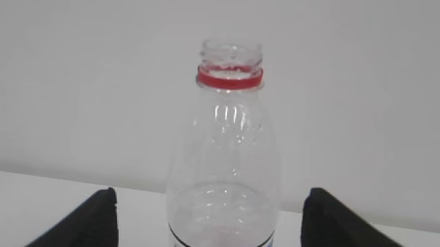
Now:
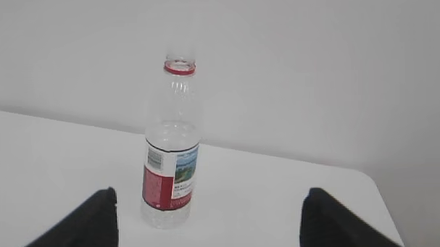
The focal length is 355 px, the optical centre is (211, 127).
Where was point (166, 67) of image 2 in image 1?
[202, 75]
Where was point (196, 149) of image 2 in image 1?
[269, 244]
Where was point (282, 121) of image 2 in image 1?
[391, 169]
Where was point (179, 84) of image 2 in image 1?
[231, 110]
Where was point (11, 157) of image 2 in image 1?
out of view
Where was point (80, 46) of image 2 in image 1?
[83, 78]
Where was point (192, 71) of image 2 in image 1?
[257, 80]
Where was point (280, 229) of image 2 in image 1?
out of view
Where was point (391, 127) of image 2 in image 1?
out of view
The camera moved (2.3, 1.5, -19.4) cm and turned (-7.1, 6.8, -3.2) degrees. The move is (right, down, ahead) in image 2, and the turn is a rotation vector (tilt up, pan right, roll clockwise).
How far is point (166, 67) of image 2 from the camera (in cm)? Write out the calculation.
In image 1: (202, 75)
Lens distortion: small
Corrected for the turn = (202, 75) rotated by (7.1, -6.8, 3.2) degrees = (163, 27)
Disparity in y = 27 − 67 = -40 px
Pixels from centre = 27 − 127 = -100 px
Depth = (focal length × move down − pixels from centre × move ahead) ÷ disparity = (355 × 1.5 − (-100) × (-19.4)) ÷ (-40) = (532.5 − 1940) ÷ (-40) = -1407.5 ÷ (-40) = 35.2 cm
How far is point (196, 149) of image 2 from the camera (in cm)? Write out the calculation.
In image 1: (269, 244)
Lens distortion: small
Corrected for the turn = (269, 244) rotated by (7.1, -6.8, 3.2) degrees = (220, 198)
Disparity in y = 198 − 149 = 49 px
Pixels from centre = 198 − 127 = 71 px
Depth = (focal length × move down − pixels from centre × move ahead) ÷ disparity = (355 × 1.5 − 71 × (-19.4)) ÷ 49 = (532.5 − (-1377.4)) ÷ 49 = 1909.9 ÷ 49 = 39.0 cm
